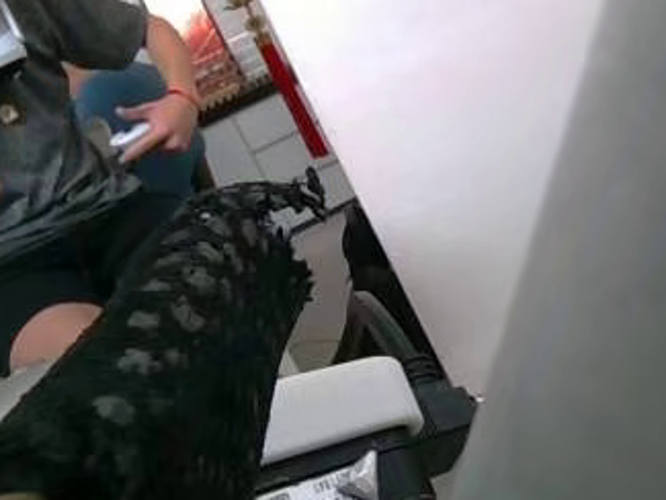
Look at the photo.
Prompt: Depth estimate for the surface at 154,414, please. Reply in plain English.
Response: Estimated at 2.9 inches.

Prompt: Need to know if the surface at 623,140 is further from the camera than the surface at 76,480. Return a boolean.
Response: true

Prompt: Give the depth of the surface at 216,343 relative to the camera. Reply in plain English.
Response: Its depth is about 3.1 inches.

